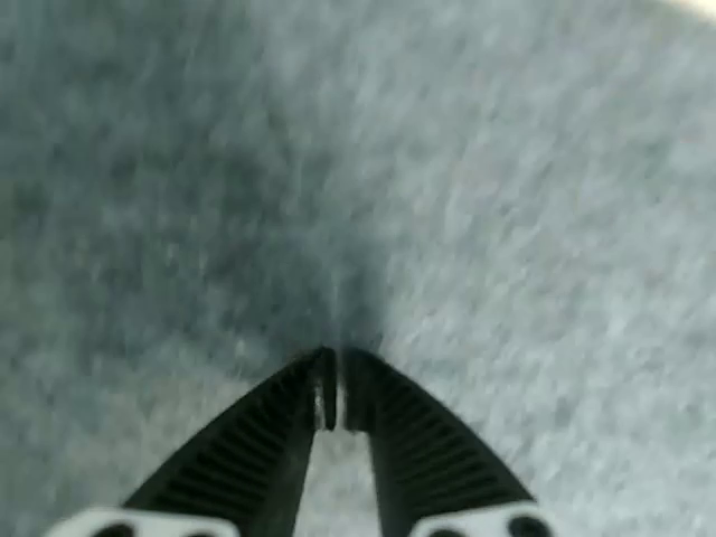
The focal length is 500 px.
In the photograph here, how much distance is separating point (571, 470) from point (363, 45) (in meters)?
0.111

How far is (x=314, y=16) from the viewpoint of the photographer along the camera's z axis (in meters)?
0.098

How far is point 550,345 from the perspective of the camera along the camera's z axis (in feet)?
0.391

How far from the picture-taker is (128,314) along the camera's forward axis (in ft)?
0.369

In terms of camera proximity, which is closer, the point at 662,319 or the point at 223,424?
the point at 223,424

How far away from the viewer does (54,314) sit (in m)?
0.111

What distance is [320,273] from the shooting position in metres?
0.113

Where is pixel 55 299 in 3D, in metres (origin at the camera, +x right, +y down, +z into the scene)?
(-0.069, 0.007, 0.111)

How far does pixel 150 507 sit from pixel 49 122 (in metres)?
0.078

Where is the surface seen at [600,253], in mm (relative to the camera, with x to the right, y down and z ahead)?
(51, -4, 115)

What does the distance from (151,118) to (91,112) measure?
0.012 metres

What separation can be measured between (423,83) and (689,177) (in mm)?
62

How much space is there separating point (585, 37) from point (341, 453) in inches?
4.11

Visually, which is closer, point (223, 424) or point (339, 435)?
point (223, 424)

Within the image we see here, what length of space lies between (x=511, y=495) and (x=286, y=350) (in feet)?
0.187

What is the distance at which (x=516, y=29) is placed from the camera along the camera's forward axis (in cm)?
10.3

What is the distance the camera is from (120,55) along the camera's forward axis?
101mm

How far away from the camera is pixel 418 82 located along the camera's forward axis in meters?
0.104

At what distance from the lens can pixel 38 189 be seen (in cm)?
10.5

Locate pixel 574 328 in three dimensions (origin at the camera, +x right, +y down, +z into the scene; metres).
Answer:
(0.047, 0.014, 0.118)
